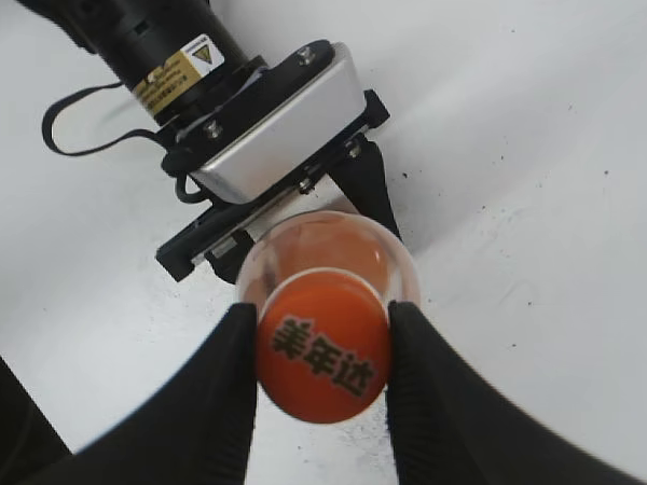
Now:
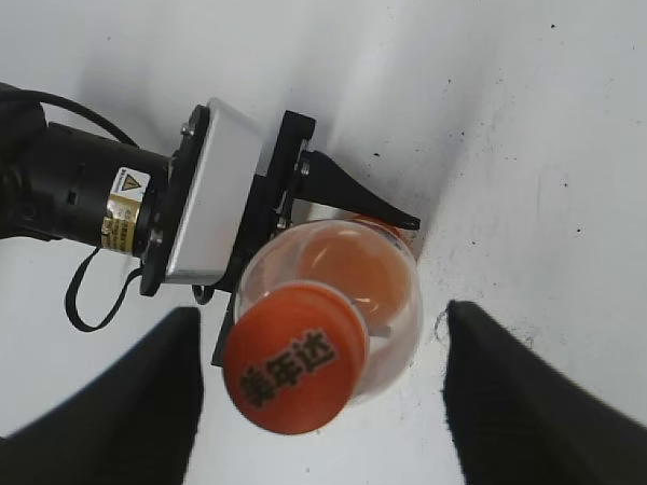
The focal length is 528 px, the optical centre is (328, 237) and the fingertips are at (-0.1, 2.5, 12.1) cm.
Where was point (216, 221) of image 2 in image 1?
[276, 154]
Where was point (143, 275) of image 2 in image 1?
[169, 150]
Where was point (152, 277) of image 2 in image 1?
[185, 162]
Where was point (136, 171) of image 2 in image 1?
[214, 47]
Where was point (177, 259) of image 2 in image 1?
[221, 163]
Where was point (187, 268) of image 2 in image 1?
[223, 177]
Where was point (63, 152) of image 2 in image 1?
out of view
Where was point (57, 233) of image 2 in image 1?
[96, 46]
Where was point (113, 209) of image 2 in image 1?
[172, 65]
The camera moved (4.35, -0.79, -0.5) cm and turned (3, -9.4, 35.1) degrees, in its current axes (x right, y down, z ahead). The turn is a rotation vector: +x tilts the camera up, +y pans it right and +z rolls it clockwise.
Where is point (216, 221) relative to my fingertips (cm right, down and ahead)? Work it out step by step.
Same point in image 1: (276, 154)
Lens distortion: small
Corrected for the turn = (276, 154) rotated by (-3, 9.4, -35.1) degrees = (328, 200)
Disparity in x = 328 - 216 = 112 px
Pixels from centre = 328 - 328 = 0 px
Depth = (focal length * move right - pixels from centre * move ahead) / disparity = (528 * 4.35 - 0 * (-0.5)) / 112 = (2296.8 - 0) / 112 = 2296.8 / 112 = 20.5 cm
Right of the camera = (x - centre x) * depth / focal length = (216 - 328) * 20.5 / 528 = -4.3 cm
Down from the camera = (y - centre y) * depth / focal length = (221 - 237) * 20.5 / 528 = -0.6 cm
Offset = (right, down, depth) - fingertips = (-4.3, -0.6, 20.5) - (-0.1, 2.5, 12.1) = (-4.2, -3.1, 8.4) cm
Between the fingers? no
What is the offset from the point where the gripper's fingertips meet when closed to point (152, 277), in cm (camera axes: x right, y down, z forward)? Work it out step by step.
Same point in image 1: (185, 162)
Lens distortion: small
Corrected for the turn = (185, 162) rotated by (-3, 9.4, -35.1) degrees = (262, 258)
Disparity in x = 262 - 152 = 110 px
Pixels from centre = 262 - 328 = -66 px
Depth = (focal length * move right - pixels from centre * move ahead) / disparity = (528 * 4.35 - (-66) * (-0.5)) / 110 = (2296.8 - 33) / 110 = 2263.8 / 110 = 20.6 cm
Right of the camera = (x - centre x) * depth / focal length = (152 - 328) * 20.6 / 528 = -6.9 cm
Down from the camera = (y - centre y) * depth / focal length = (277 - 237) * 20.6 / 528 = 1.6 cm
Offset = (right, down, depth) - fingertips = (-6.9, 1.6, 20.6) - (-0.1, 2.5, 12.1) = (-6.8, -0.9, 8.5) cm
Between the fingers? no
